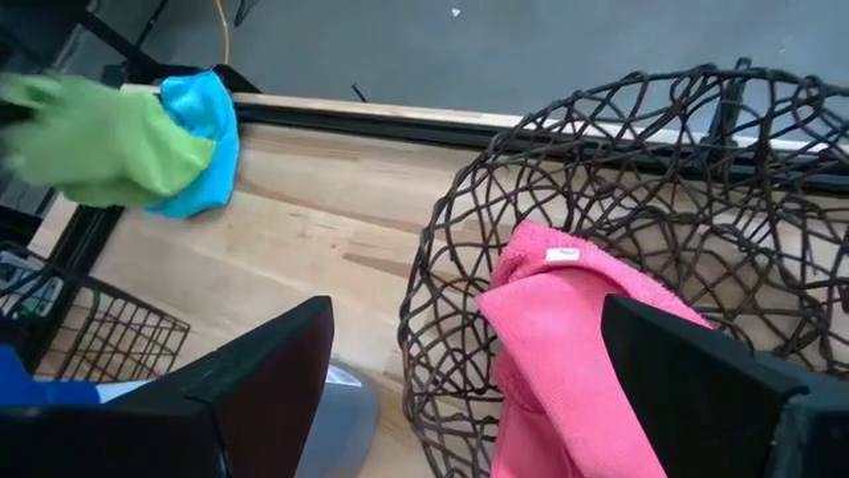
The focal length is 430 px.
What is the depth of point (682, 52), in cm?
130.9
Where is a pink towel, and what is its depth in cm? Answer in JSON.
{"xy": [571, 430], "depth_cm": 23.5}
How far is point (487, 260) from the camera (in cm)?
38.4
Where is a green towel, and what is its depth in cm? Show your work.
Position in the image: (101, 146)
Opposite edges: (86, 203), (113, 89)
Size in the image = sqrt((113 - 86)^2 + (203 - 89)^2) = 117 px
Actual size: about 13.8 cm
Distance = focal length * actual size / size in the image = 430 * 13.8 / 117 = 50.7 cm
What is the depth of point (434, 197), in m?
0.434
